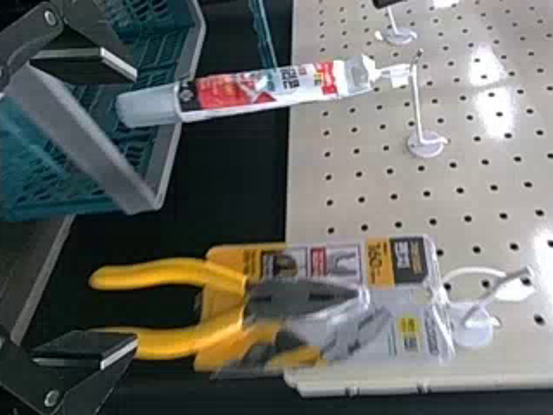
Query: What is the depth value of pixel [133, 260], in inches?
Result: 16 in
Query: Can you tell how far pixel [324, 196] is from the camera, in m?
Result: 0.34 m
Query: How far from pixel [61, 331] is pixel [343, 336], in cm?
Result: 31 cm
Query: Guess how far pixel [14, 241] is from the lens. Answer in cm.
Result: 39 cm
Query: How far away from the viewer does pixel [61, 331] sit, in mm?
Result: 381 mm
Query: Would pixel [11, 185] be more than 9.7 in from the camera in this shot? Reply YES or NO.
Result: YES
